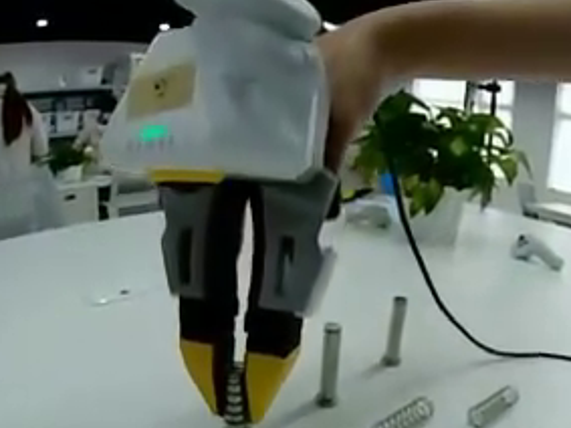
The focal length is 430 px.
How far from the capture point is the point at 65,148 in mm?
3325

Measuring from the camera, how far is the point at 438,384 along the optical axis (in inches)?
11.67

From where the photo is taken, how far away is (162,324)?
0.40m

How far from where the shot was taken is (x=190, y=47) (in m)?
0.13

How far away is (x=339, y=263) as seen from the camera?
2.156 ft

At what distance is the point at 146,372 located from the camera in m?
0.31

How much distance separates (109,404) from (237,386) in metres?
0.12

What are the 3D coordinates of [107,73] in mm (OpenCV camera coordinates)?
(-2421, -2064, 5339)

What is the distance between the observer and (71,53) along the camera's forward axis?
16.286ft

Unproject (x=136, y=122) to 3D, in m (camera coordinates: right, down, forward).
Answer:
(-0.048, -0.032, 0.132)

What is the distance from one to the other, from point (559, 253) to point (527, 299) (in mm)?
547

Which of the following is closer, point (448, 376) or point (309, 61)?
point (309, 61)

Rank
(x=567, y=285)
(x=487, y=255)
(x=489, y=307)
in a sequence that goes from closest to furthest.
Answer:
(x=489, y=307) → (x=567, y=285) → (x=487, y=255)

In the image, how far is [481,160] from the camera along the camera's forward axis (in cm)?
80.7

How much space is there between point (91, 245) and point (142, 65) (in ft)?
2.33

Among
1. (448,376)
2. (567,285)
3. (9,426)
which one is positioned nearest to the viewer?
(9,426)

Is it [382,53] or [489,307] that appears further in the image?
[489,307]

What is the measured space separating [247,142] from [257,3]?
0.04m

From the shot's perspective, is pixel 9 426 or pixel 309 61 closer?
pixel 309 61

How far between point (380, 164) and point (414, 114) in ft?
0.47

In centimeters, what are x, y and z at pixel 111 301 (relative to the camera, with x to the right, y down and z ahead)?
(-20.3, 9.1, 46.0)

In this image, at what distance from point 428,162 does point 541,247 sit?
0.29 meters

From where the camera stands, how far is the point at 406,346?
1.201 feet
